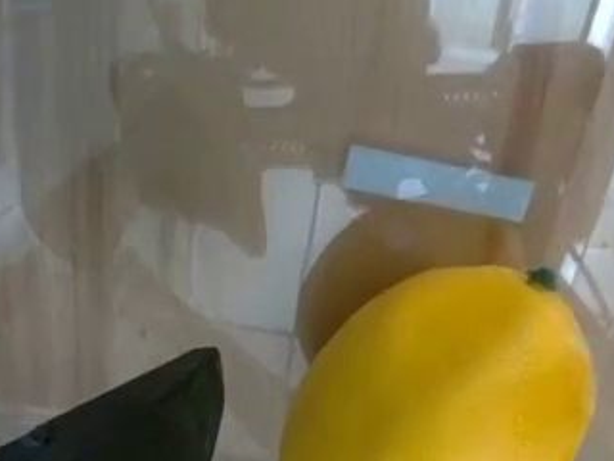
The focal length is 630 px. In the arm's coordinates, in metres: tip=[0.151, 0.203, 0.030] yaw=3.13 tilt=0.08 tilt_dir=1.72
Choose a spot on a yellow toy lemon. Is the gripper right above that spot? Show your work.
Yellow toy lemon: at (436, 425)
Spot straight below the gripper: (448, 378)
Gap right in the image ≈ -0.003 m
Gap up in the image ≈ -0.001 m
Image right, in the arm's axes = (cos(yaw), sin(yaw)) = (cos(3.13), sin(3.13)) = (-1.000, 0.012)
Image up, in the arm's axes = (-sin(yaw), cos(yaw)) = (-0.012, -1.000)
Move = gap right × image right + gap up × image up = -0.003 × (-1.000, 0.012) + (-0.001) × (-0.012, -1.000) = (0.003, 0.001) m
New position = tip + move = (0.151, 0.203) + (0.003, 0.001) = (0.154, 0.204) m
Length of the move = √(0.003² + 0.001²) = 0.003 m
Lined up (within 0.02 m)? 0.003 < 0.02, so yes
